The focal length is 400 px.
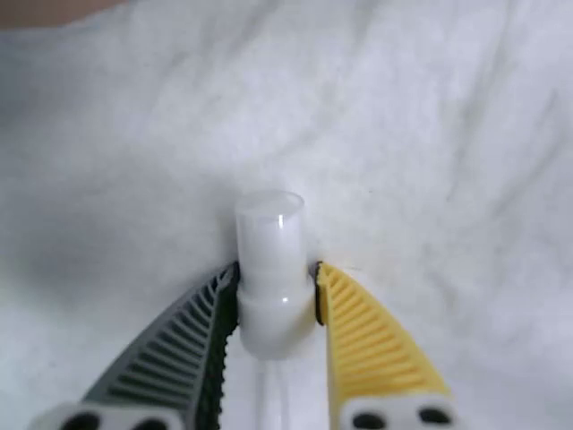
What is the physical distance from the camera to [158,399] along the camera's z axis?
79mm

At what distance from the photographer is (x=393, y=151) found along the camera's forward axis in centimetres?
13.4

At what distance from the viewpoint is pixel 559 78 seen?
0.126 metres

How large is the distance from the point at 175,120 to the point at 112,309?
0.245 ft

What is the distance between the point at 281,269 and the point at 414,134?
0.063 m

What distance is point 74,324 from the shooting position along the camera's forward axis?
0.152m

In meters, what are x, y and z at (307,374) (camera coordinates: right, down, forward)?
(0.008, 0.062, 0.159)

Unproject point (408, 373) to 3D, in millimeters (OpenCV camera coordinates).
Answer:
(26, 33, 86)

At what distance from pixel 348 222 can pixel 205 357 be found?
0.072m

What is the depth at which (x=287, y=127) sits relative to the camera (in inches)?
5.11

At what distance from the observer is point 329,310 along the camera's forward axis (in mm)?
107

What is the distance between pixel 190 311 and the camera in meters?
0.106

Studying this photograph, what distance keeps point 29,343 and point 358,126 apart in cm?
14.6

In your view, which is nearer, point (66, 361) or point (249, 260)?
point (249, 260)

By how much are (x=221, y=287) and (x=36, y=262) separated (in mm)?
76

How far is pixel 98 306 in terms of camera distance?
0.491 feet

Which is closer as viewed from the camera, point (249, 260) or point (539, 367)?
point (249, 260)

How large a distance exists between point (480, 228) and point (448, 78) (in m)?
0.054

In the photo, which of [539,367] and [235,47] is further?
[539,367]

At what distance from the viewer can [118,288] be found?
0.147m

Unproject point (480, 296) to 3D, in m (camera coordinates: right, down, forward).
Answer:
(0.073, 0.030, 0.153)
